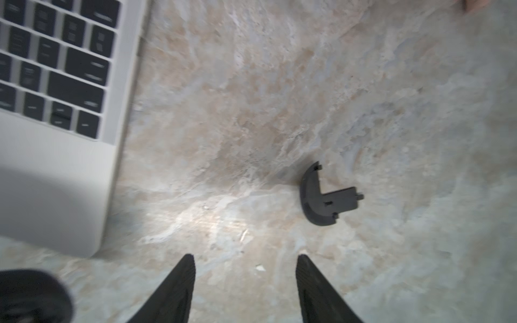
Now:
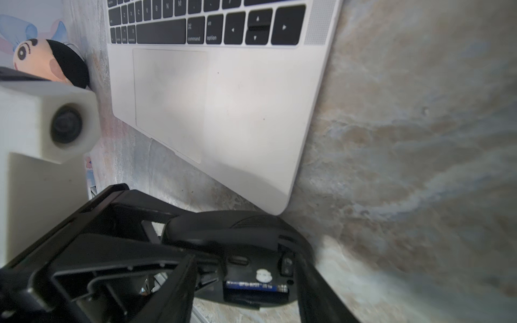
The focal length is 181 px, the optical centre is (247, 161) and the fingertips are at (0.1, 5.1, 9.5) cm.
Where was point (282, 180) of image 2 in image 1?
[93, 228]
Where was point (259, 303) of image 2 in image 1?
out of view
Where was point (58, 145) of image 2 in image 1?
out of view
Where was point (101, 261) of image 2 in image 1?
out of view
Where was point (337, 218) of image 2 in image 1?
[137, 246]
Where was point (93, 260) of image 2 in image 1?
out of view
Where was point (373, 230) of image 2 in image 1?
[156, 248]
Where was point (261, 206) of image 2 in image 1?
[75, 253]
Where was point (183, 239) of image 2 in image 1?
out of view
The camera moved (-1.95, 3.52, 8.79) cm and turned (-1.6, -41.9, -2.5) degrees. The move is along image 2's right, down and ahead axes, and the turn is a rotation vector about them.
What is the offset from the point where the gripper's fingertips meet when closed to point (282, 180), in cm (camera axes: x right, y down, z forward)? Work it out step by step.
Match in image 1: (93, 228)
Lens distortion: small
With the camera's turn undone = (93, 228) rotated by (1.6, 41.9, 2.5) degrees = (250, 204)
Shift in x = 250 - 282 = -32 px
Pixels from centre = 250 - 247 = 3 px
Depth = (focal length · move right - pixels from centre · move ahead) / shift = (181 · (-1.95) - 3 · 8.79) / (-32) = (-352.95 - 26.37) / (-32) = -379.32 / (-32) = 11.9 cm
Right of the camera = (x - centre x) · depth / focal length = (282 - 247) · 11.9 / 181 = 2.3 cm
Down from the camera = (y - centre y) · depth / focal length = (180 - 161) · 11.9 / 181 = 1.2 cm
From the fingertips = (right, down, depth) - fingertips = (2.3, 1.2, 11.9) - (0.1, 5.1, 9.5) = (2.2, -3.9, 2.4) cm
Between the fingers? no
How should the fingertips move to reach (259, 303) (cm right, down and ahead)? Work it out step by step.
Match in image 1: out of view, so can't triangulate
Depth ≈ 11.5 cm
Right of the camera ≈ 0.8 cm
Down from the camera ≈ 8.4 cm
From the fingertips = (right, down, depth) - fingertips = (0.8, 8.4, 11.5) - (0.1, 5.1, 9.5) = (0.7, 3.3, 2.0) cm
Between the fingers? no
